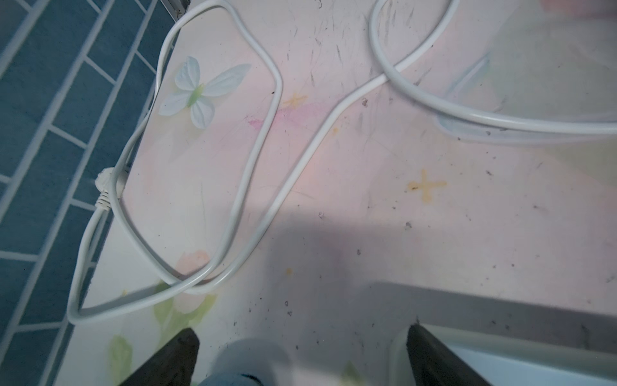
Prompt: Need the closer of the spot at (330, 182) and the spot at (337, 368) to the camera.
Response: The spot at (337, 368).

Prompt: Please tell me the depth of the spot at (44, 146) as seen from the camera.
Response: Looks like 24.4 cm.

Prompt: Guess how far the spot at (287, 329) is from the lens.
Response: Somewhere near 14.5 cm.

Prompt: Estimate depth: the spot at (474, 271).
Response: 12.9 cm.

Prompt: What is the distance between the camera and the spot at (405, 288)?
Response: The spot at (405, 288) sits about 13.5 cm away.

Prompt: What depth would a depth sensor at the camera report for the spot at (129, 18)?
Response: About 31.0 cm.

